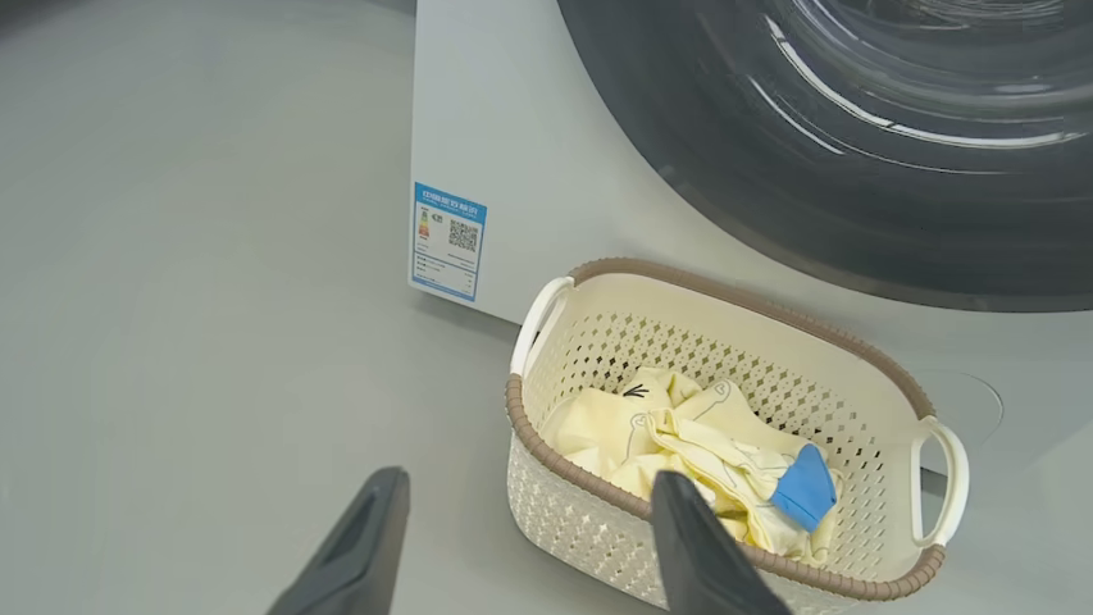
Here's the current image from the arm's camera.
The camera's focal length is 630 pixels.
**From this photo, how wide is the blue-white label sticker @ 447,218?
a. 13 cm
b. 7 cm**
b.

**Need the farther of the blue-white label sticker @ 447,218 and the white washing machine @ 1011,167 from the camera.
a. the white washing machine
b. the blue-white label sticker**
b.

